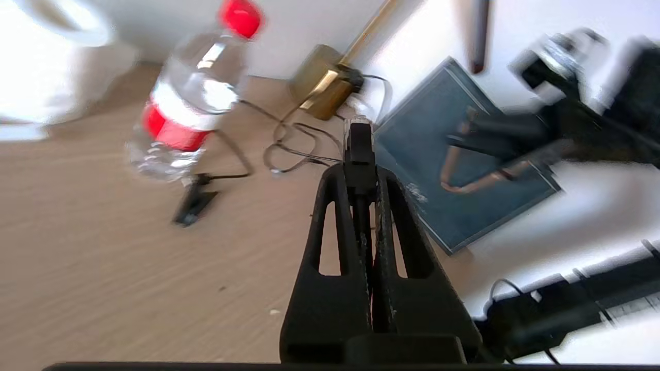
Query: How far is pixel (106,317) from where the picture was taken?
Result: 253 mm.
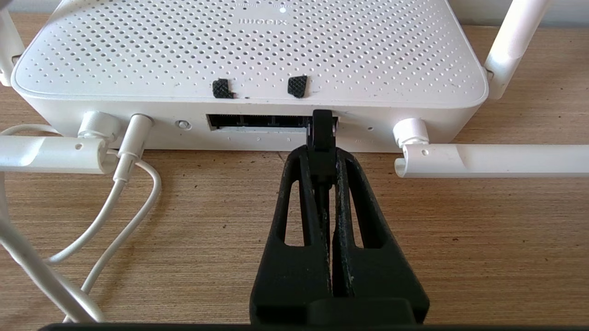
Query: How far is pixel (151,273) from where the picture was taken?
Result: 115 mm.
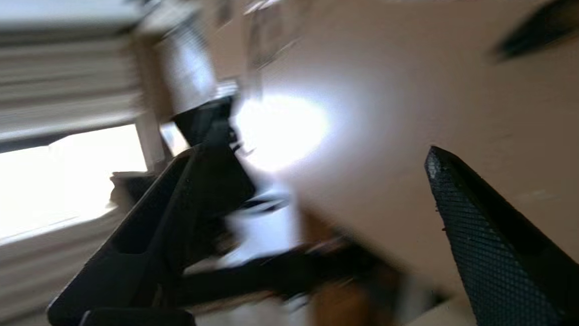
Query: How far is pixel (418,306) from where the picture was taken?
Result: 558 mm.
